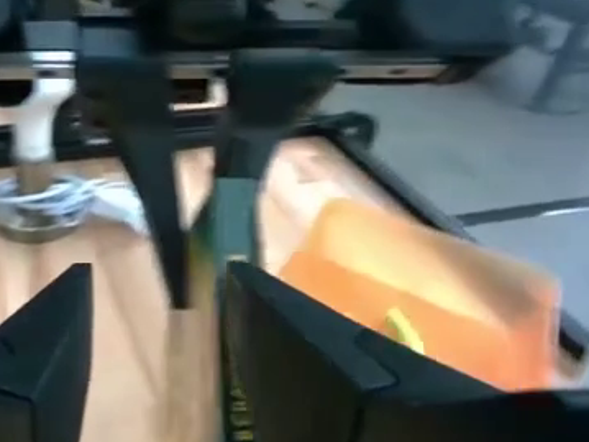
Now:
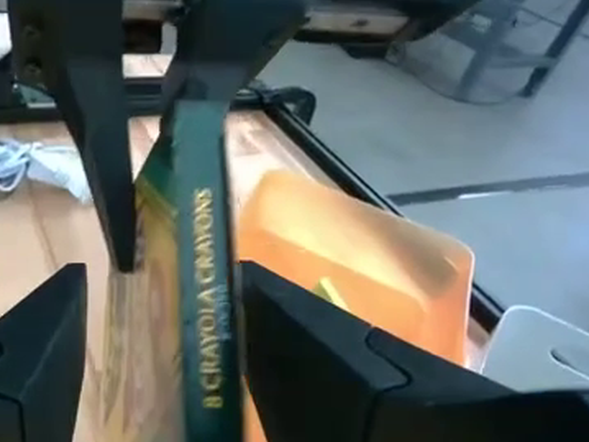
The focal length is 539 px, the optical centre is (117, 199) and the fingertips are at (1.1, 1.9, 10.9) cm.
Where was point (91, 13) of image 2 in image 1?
[143, 89]
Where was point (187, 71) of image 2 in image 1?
[231, 130]
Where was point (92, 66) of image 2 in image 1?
[145, 129]
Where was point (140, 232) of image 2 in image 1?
[192, 274]
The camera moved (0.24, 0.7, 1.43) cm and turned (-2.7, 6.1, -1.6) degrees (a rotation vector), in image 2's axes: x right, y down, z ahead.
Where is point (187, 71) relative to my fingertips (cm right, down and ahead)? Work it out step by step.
Match in image 1: (231, 130)
Lens distortion: small
Corrected for the turn = (231, 130) rotated by (2.7, -6.1, 1.6) degrees = (175, 108)
Parallax in y = 108 - 71 = 37 px
Pixels from centre = 108 - 199 = -91 px
Depth = (focal length * move down - pixels from centre * move ahead) / parallax = (539 * 0.7 - (-91) * 1.43) / 37 = (377.3 - (-130.13)) / 37 = 507.43 / 37 = 13.7 cm
Right of the camera = (x - centre x) * depth / focal length = (187 - 117) * 13.7 / 539 = 1.8 cm
Down from the camera = (y - centre y) * depth / focal length = (71 - 199) * 13.7 / 539 = -3.3 cm
Offset = (right, down, depth) - fingertips = (1.8, -3.3, 13.7) - (1.1, 1.9, 10.9) = (0.7, -5.2, 2.8) cm
Is that point where the fingertips would close? no
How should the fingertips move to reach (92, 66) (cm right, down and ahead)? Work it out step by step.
Match in image 1: (145, 129)
Lens distortion: small
Corrected for the turn = (145, 129) rotated by (2.7, -6.1, 1.6) degrees = (90, 103)
Parallax in y = 103 - 66 = 37 px
Pixels from centre = 103 - 199 = -96 px
Depth = (focal length * move down - pixels from centre * move ahead) / parallax = (539 * 0.7 - (-96) * 1.43) / 37 = (377.3 - (-137.28)) / 37 = 514.58 / 37 = 13.9 cm
Right of the camera = (x - centre x) * depth / focal length = (92 - 117) * 13.9 / 539 = -0.6 cm
Down from the camera = (y - centre y) * depth / focal length = (66 - 199) * 13.9 / 539 = -3.4 cm
Offset = (right, down, depth) - fingertips = (-0.6, -3.4, 13.9) - (1.1, 1.9, 10.9) = (-1.7, -5.3, 3.0) cm
Is that point where the fingertips would close? no
